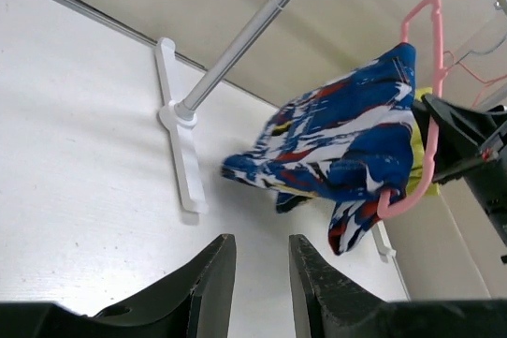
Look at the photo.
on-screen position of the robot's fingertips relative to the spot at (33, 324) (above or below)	above
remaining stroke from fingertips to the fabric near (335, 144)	264 millimetres
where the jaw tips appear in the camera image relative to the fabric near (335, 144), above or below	below
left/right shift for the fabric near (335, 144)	right by 83 millimetres
